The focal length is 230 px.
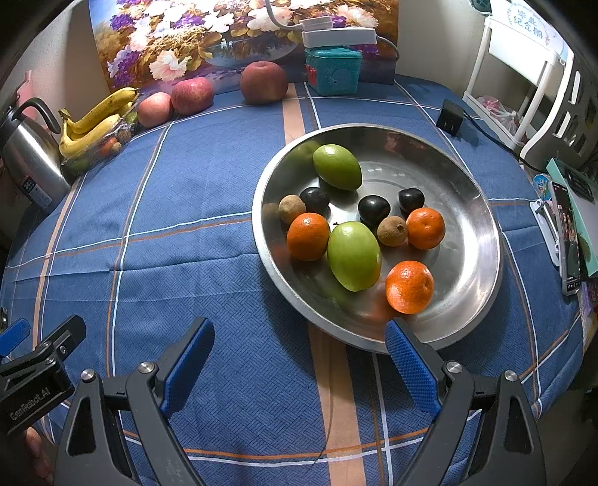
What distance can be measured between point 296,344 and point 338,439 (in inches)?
3.32

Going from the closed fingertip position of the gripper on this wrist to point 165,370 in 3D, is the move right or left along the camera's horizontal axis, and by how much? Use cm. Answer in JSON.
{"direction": "left", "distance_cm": 4.9}

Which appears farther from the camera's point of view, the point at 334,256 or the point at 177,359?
the point at 334,256

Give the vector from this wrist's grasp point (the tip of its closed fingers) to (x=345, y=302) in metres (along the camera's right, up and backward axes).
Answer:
(0.036, 0.001, -0.045)

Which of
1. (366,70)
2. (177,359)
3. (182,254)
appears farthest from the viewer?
(366,70)

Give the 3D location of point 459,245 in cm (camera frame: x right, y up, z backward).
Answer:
(16.2, 1.1, -18.9)

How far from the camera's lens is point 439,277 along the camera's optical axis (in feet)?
0.584

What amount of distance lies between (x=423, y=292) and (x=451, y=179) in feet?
0.504

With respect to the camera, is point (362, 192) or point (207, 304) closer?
point (207, 304)

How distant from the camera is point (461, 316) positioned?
141mm

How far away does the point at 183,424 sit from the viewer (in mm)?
133

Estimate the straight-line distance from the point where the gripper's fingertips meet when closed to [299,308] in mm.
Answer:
14

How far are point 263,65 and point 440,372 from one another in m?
0.409

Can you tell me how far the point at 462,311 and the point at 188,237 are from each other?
0.837 ft

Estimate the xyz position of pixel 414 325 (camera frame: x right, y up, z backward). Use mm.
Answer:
(91, -53, -157)

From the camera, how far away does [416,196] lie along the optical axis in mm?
191

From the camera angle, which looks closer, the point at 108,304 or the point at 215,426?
the point at 215,426

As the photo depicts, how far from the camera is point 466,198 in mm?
194

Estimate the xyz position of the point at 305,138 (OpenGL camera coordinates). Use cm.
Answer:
(0.8, 12.2, -21.4)

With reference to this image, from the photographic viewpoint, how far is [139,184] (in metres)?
0.248

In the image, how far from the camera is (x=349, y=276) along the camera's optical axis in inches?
6.18

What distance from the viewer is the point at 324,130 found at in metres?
0.218

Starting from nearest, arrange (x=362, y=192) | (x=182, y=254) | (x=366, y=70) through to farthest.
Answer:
(x=182, y=254)
(x=362, y=192)
(x=366, y=70)

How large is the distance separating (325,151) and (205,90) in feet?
0.881

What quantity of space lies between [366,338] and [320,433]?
84mm

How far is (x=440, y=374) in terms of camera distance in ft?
0.207

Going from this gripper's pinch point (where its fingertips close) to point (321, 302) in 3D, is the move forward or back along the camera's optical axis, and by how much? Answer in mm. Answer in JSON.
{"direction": "forward", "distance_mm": 37}
